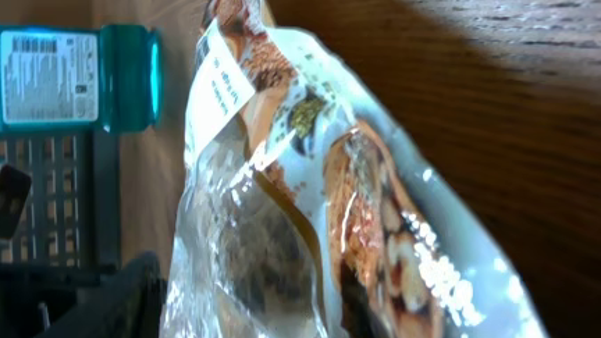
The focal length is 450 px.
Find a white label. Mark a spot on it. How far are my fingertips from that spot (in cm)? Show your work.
Where the fingertips would meet: at (272, 273), depth ≈ 9.5 cm
White label: at (47, 59), depth ≈ 27.7 cm
Ahead = object depth - fingertip depth = 27.7 - 9.5 = 18.2 cm
Right of the fingertips ≈ -13.9 cm
Down from the fingertips ≈ -6.5 cm
Distance = √(ahead² + right² + down²) = √(18.2² + (-13.9)² + (-6.5)²) = 23.8 cm
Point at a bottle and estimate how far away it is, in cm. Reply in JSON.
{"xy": [25, 78], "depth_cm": 27.2}
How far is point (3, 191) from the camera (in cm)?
26.3
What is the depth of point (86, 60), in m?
0.286
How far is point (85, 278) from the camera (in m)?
0.207
